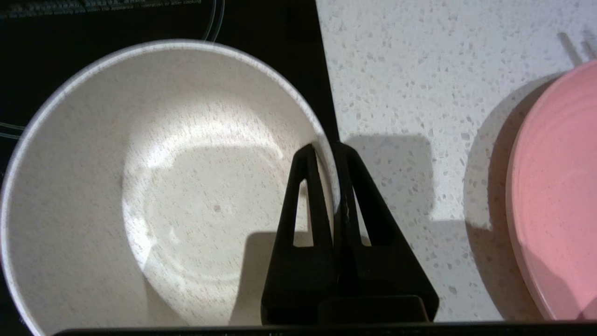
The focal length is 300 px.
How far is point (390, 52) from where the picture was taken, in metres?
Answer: 0.191 metres.
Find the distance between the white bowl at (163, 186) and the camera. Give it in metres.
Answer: 0.157 metres.
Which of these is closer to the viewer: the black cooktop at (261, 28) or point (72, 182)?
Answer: Point (72, 182).
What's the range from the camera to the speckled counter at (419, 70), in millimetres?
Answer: 188 millimetres.
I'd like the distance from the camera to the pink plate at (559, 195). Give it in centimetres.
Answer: 16.0 centimetres.
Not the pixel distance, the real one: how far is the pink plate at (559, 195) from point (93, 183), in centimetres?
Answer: 23.6 centimetres.
